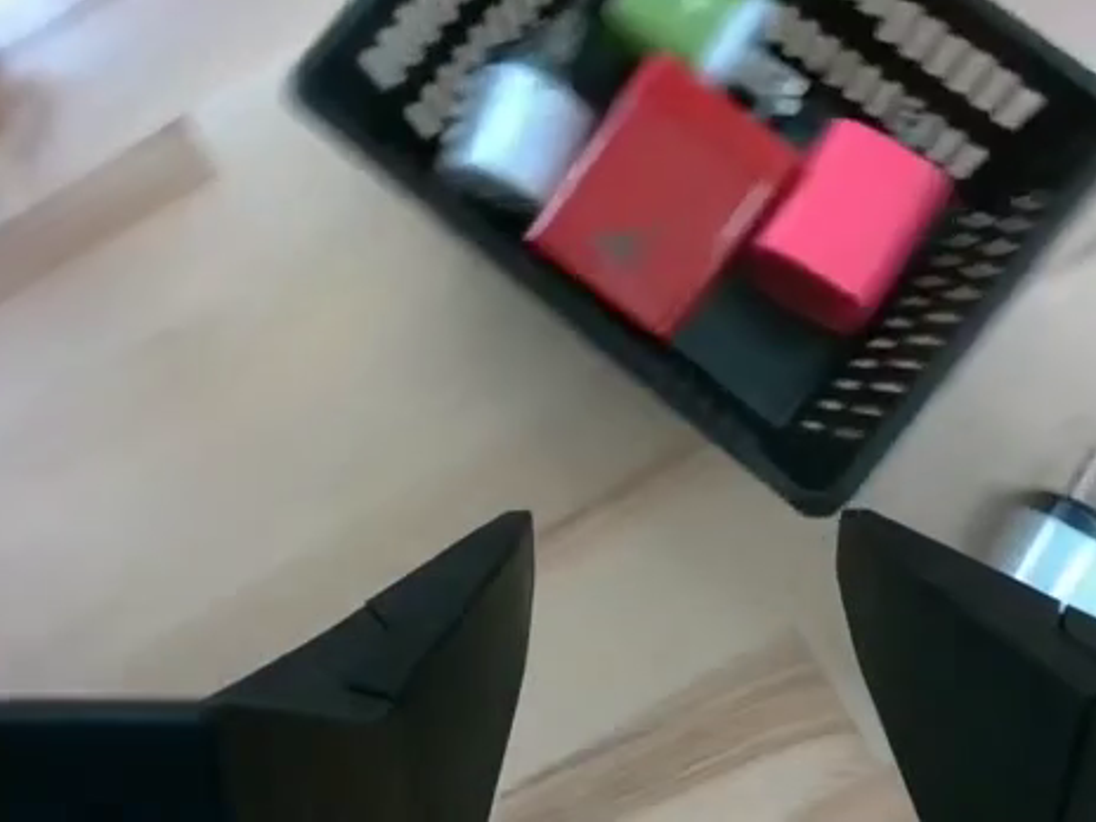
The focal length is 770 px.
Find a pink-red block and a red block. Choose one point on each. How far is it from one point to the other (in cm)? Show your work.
Pink-red block: pixel (851, 220), depth ~ 17.9 cm
Red block: pixel (662, 190), depth ~ 18.5 cm
Offset in the image plane ~ 4.5 cm
Depth offset = 18.5 - 17.9 = 0.6 cm
Distance = sqrt(offset in the image plane**2 + depth offset**2) = sqrt(4.5**2 + 0.6**2) = 4.5 cm
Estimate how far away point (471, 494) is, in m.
0.217
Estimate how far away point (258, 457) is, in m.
0.221
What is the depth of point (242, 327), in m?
0.224
